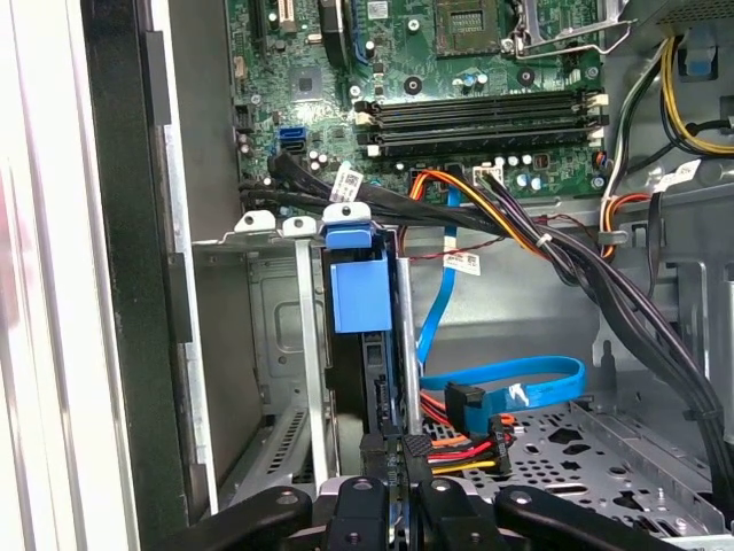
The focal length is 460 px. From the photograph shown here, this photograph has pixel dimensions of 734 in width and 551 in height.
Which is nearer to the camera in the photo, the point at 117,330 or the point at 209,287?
the point at 117,330

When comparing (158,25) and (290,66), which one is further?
(290,66)

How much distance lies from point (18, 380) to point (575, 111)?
0.442 metres

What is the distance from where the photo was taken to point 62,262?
334 millimetres

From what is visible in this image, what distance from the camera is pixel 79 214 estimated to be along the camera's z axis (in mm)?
331

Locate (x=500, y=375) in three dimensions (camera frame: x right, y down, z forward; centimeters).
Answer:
(6.3, 4.4, 21.1)

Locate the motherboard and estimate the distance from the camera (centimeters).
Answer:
[459, 69], 30.1 centimeters

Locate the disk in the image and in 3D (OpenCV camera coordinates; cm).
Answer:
(379, 380), at (0.6, 3.9, 17.7)

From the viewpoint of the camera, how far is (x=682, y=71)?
30.7 centimetres

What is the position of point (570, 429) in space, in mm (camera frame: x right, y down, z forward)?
(132, 96, 290)

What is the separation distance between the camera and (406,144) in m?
0.289

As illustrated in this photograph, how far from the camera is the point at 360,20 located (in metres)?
0.301

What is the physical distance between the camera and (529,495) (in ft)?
0.354

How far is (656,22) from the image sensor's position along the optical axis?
266 millimetres

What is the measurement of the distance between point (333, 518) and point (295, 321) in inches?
9.25

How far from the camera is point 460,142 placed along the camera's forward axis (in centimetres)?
29.1

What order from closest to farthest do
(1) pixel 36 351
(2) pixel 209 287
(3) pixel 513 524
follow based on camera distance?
(3) pixel 513 524, (2) pixel 209 287, (1) pixel 36 351

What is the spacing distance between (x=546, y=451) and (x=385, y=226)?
0.526ft

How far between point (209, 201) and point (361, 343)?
0.121m
